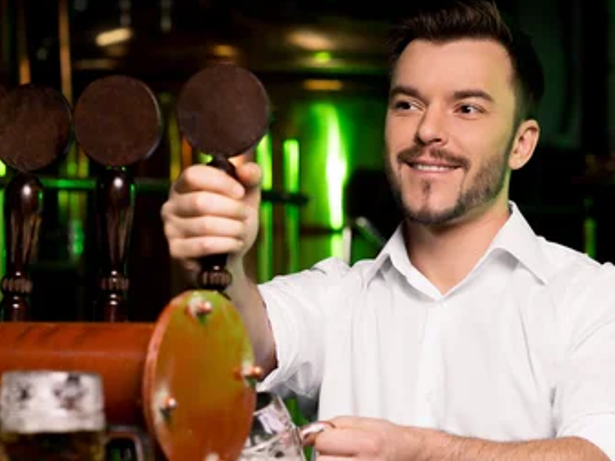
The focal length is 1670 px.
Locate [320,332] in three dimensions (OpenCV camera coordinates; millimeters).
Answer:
(20, 156, 2550)

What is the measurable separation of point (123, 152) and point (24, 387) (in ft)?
1.04

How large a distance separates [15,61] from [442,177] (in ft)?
8.58

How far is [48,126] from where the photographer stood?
1667mm

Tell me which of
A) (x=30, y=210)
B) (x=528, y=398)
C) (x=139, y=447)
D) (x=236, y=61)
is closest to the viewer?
(x=139, y=447)

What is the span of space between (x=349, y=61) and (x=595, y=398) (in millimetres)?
2752

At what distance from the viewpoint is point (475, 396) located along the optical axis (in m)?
2.41

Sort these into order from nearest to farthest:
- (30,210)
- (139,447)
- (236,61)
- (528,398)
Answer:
(139,447) → (30,210) → (528,398) → (236,61)

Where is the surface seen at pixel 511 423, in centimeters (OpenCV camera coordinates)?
(29, 28, 239)

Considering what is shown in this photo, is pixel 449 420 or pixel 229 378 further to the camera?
pixel 449 420

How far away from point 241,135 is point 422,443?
1.60ft

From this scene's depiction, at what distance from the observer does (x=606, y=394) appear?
2.22 meters

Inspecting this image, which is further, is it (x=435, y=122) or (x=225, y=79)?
(x=435, y=122)

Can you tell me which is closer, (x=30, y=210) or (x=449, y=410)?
(x=30, y=210)

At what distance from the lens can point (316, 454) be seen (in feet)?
5.63

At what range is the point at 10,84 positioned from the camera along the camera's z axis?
4762mm

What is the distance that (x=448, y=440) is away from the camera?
187cm

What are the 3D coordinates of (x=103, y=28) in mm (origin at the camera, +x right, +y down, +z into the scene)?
(-603, -597, 4946)

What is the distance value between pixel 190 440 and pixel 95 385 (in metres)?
0.11

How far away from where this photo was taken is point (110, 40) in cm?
487

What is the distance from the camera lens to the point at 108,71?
15.8 feet

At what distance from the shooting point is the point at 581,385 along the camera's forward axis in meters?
2.26

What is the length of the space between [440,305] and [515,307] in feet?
0.39
